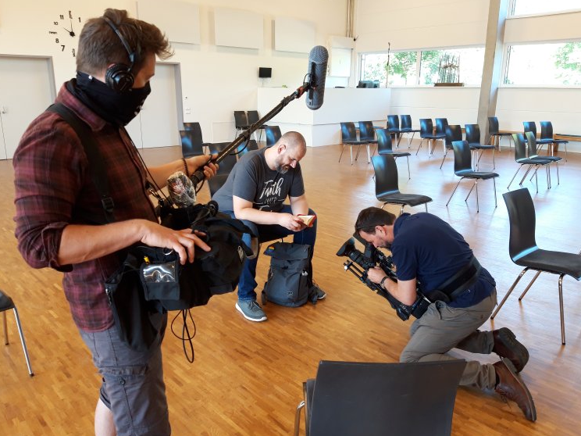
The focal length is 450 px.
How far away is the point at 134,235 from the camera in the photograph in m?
1.12

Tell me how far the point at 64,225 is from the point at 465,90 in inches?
524

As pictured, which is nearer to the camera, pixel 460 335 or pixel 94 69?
pixel 94 69

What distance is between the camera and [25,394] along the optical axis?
2314mm

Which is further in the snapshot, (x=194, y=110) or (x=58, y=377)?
(x=194, y=110)

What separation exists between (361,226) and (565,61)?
37.1 ft

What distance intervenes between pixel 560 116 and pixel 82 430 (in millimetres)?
12412

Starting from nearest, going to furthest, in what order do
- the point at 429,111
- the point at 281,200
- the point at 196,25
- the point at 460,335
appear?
the point at 460,335 < the point at 281,200 < the point at 196,25 < the point at 429,111

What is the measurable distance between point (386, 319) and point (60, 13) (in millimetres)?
9848

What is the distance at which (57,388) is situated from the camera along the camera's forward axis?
2364mm

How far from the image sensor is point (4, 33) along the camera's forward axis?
29.6 ft

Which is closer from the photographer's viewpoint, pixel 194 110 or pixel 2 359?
pixel 2 359

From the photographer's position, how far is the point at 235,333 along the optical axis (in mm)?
2935

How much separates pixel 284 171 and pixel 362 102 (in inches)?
423

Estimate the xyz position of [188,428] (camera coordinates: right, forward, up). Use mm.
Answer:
(-472, 2091, -976)

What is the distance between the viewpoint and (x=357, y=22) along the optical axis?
14.9m

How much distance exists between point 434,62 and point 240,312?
41.0 ft

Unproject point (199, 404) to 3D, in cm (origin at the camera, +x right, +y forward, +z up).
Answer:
(-45, 226, -93)

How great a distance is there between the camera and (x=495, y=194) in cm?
616

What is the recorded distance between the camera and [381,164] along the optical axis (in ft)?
16.5

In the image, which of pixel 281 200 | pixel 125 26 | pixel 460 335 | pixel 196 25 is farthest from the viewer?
pixel 196 25

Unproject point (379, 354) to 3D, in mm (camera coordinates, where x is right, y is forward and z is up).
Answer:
(531, 2694, -817)

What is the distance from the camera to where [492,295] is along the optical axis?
2375mm
